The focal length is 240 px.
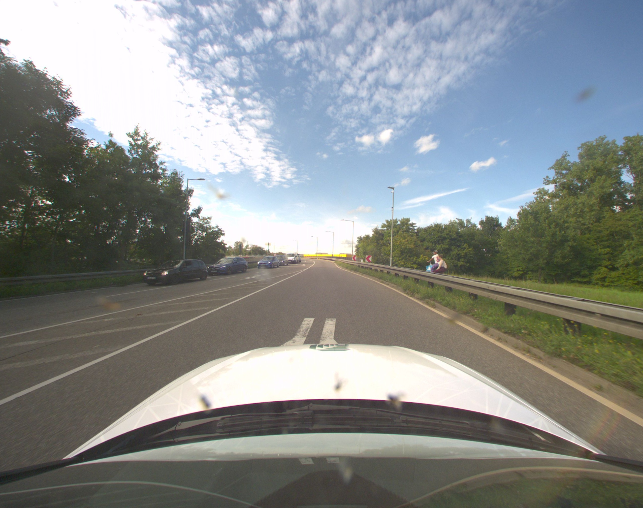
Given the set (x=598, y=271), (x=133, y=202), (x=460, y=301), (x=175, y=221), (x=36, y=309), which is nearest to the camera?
(x=460, y=301)

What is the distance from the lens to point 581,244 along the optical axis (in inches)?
1440

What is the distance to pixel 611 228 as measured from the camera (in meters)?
34.7

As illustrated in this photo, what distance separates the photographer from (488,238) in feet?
160

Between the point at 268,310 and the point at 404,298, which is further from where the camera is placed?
the point at 404,298

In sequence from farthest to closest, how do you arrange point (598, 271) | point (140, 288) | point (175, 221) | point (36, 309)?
point (598, 271)
point (175, 221)
point (140, 288)
point (36, 309)

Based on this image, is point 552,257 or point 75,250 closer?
point 75,250

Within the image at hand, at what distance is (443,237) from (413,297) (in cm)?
3717

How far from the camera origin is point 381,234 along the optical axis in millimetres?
46690

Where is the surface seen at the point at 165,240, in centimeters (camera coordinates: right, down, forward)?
(-1489, -110, 2228)

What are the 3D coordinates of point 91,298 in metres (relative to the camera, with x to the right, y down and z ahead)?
(-8.82, 1.71, 9.05)

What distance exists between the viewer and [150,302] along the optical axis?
7964 mm

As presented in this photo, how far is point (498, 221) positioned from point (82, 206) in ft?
220

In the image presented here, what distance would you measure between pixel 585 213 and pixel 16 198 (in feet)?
223

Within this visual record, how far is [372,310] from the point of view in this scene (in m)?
6.64

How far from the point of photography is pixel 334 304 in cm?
731

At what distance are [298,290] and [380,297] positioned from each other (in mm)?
3460

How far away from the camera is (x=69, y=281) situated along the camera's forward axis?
11.8m

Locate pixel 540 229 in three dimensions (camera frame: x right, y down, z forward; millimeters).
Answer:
(32559, -3505, 36440)

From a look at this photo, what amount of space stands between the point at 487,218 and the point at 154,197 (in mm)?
63942

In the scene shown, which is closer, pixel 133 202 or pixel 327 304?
pixel 327 304

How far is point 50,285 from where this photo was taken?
35.2ft

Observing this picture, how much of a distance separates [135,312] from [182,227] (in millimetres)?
22319
